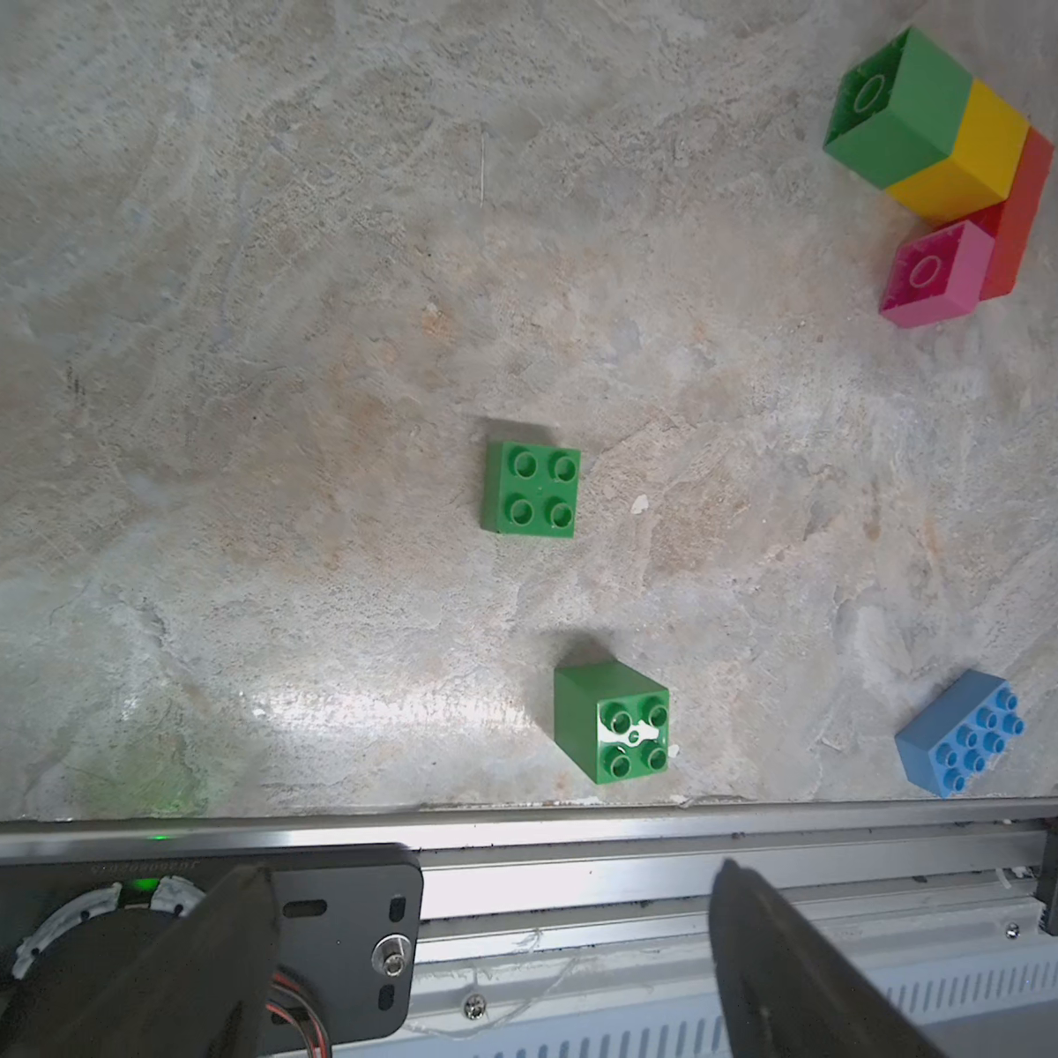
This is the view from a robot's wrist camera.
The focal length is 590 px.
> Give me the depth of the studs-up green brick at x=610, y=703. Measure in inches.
9
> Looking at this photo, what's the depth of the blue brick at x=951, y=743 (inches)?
12
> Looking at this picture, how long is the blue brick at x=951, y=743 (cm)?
7
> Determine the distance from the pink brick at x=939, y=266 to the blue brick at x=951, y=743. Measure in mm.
221
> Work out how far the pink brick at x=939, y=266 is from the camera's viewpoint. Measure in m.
0.26
